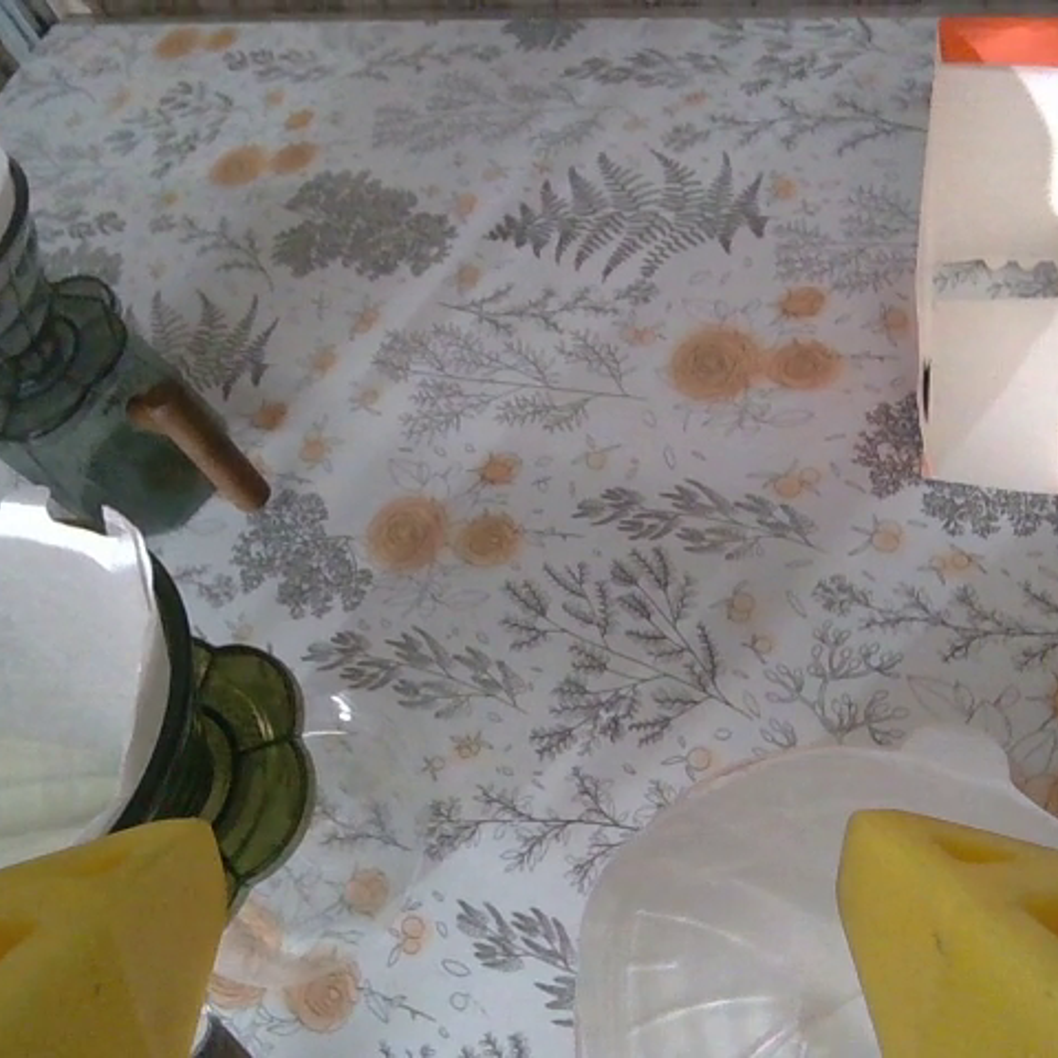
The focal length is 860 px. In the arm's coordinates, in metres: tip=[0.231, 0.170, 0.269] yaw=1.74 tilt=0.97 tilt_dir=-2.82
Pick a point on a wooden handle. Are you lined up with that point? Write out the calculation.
Wooden handle: pixel (168, 408)
Going straight down, the gripper lands at: (632, 928)
Error right in the image ≈ -0.187 m
Error up in the image ≈ 0.213 m
Image right, in the arm's axes = (cos(yaw), sin(yaw)) = (cos(1.74), sin(1.74)) = (-0.168, 0.986)
Image up, in the arm's axes = (-sin(yaw), cos(yaw)) = (-0.986, -0.168)
Move = error right × image right + error up × image up = -0.187 × (-0.168, 0.986) + 0.213 × (-0.986, -0.168) = (-0.179, -0.220) m
New position = tip + move = (0.231, 0.170) + (-0.179, -0.220) = (0.052, -0.050) m
Length of the move = √((-0.179)² + (-0.220)²) = 0.284 m
Lined up (within 0.02 m)? 0.284 ≥ 0.02, so no
